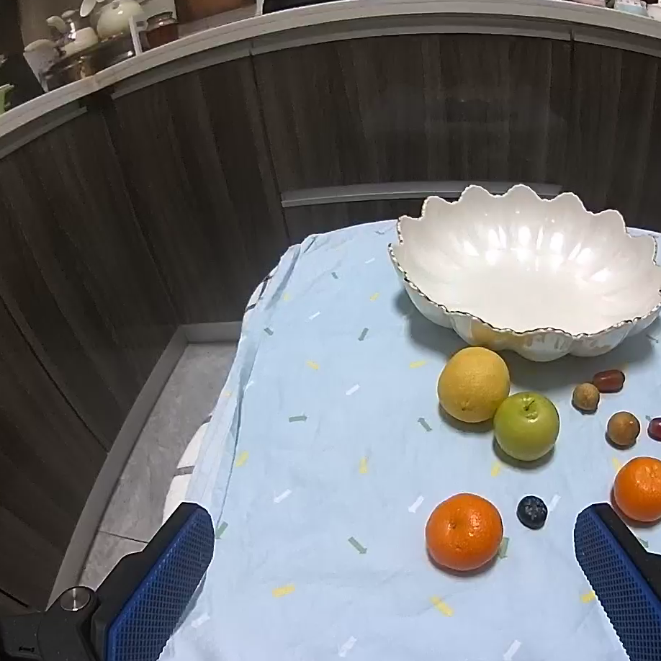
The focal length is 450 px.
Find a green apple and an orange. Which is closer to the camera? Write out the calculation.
Green apple: pixel (528, 415), depth: about 29.2 cm
Orange: pixel (464, 526), depth: about 24.3 cm
Compare the depths: 24.3 < 29.2
Closer to the camera: orange
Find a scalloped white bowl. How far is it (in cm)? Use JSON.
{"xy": [525, 273], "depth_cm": 47.6}
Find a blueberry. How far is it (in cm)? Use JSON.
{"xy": [533, 510], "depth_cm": 27.1}
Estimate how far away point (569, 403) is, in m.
0.35
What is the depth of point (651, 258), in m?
0.40
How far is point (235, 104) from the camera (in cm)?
70.0
